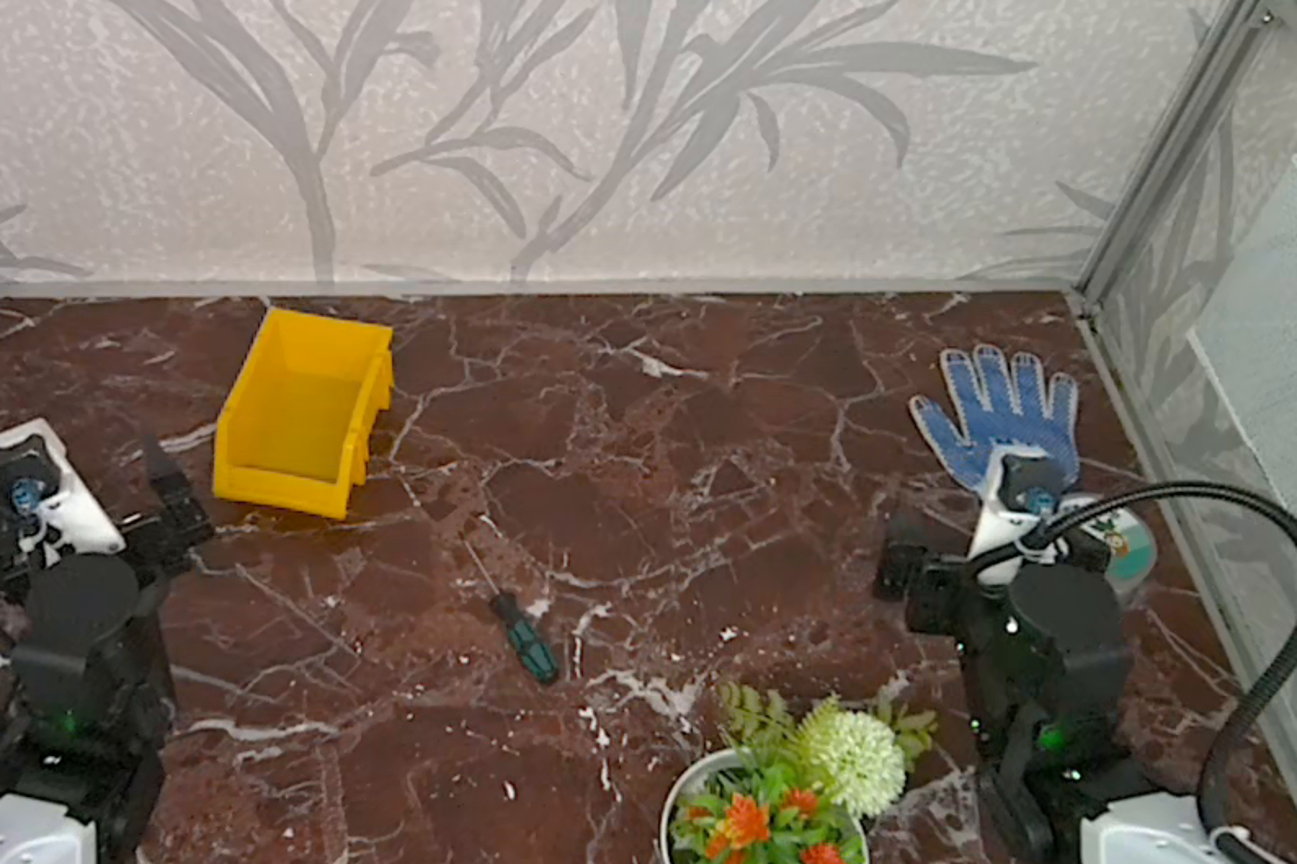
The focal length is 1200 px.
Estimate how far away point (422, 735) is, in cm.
93.7
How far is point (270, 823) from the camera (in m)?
0.890
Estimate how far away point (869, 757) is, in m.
0.755
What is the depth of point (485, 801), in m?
0.904
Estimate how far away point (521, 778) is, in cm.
91.3
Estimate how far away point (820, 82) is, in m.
1.100
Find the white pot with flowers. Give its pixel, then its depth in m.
(763, 840), 0.689 m
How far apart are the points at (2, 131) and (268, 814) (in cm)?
67.1
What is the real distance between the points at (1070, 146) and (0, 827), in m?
1.082
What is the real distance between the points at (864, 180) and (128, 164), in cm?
71.8
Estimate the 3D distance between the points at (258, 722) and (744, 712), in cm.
37.5
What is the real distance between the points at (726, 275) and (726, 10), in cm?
31.3
